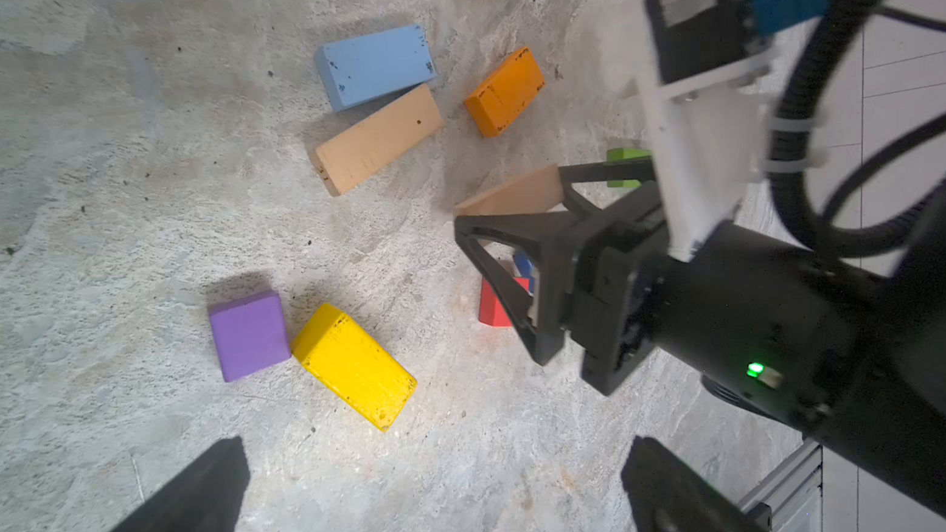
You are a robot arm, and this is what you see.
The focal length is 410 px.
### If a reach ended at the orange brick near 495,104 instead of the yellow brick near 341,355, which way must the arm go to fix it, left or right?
left

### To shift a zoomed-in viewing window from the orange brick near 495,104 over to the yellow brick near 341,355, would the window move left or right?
left

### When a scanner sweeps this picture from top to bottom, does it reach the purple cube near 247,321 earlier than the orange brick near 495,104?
no

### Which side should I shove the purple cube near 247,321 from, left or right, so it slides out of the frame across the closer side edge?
right

